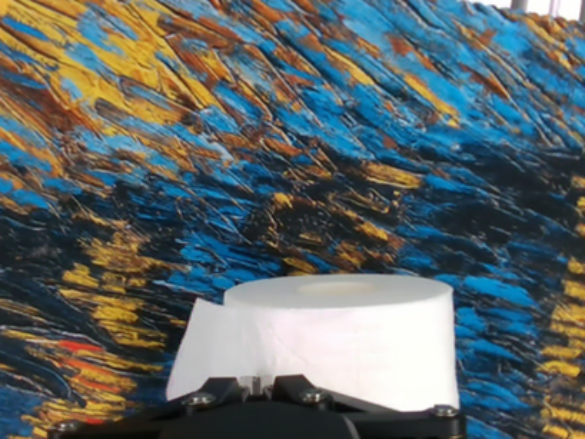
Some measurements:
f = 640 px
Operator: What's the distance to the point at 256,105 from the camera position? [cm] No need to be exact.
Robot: 37cm.
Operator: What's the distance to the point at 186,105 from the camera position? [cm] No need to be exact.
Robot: 37cm.
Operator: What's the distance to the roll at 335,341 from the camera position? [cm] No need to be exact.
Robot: 26cm.
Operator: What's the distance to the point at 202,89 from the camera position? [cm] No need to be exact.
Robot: 37cm.
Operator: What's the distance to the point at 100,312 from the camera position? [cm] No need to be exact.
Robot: 37cm.
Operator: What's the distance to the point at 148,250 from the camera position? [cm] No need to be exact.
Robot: 37cm.
